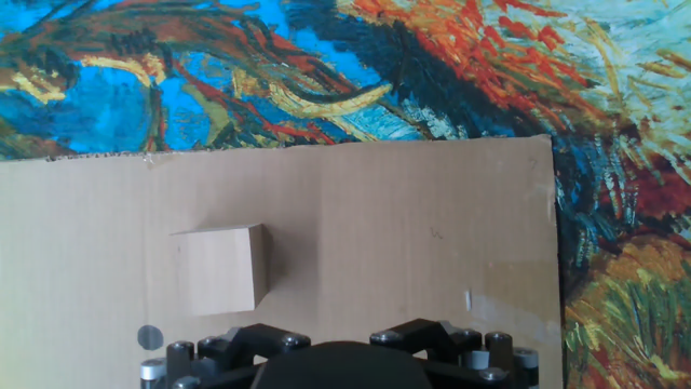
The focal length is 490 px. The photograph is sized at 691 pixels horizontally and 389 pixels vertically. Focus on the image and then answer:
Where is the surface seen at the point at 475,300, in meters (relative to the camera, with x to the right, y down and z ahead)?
(0.108, 0.094, 0.414)

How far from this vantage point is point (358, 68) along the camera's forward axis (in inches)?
16.73

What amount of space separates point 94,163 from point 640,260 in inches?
18.76

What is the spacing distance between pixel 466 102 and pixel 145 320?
1.102ft

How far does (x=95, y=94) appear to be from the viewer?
0.433 m

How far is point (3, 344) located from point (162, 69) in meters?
0.279

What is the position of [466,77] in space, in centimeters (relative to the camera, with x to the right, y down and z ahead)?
(10.2, -9.7, 42.1)

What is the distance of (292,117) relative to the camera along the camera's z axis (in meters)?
0.426

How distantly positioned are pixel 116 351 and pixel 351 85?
30.8 centimetres

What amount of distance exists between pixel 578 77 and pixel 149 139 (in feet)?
1.227

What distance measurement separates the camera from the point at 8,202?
43.2cm

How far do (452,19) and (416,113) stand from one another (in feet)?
0.286

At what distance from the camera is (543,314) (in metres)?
0.413

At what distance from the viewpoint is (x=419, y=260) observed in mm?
416

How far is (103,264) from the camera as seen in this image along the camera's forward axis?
1.400 feet

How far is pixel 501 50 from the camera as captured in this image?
0.420m

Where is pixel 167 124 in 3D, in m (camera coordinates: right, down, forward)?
(-0.159, -0.057, 0.430)

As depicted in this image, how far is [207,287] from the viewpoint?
1.184ft
